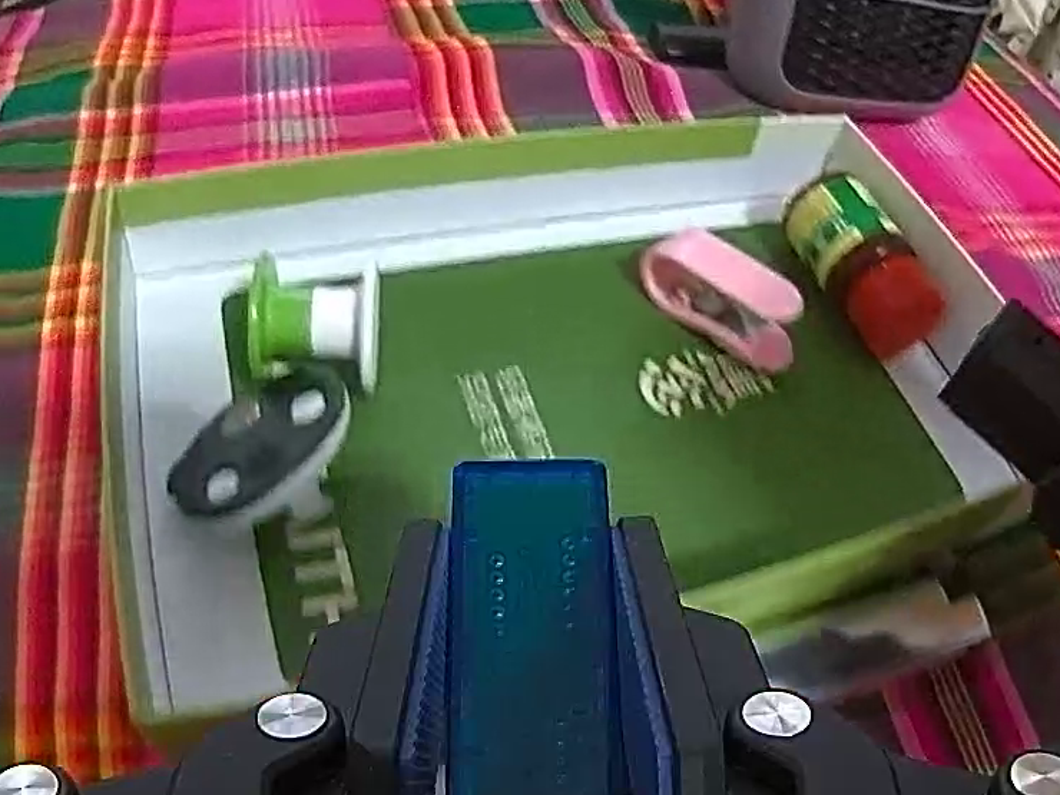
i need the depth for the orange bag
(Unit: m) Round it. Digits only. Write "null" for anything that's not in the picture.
null
How much distance separates the camera from the red-capped jar in m? Round it. Digits only. Write "null" for anything that's not in the picture.
0.25
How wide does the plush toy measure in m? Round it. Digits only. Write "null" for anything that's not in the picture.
null
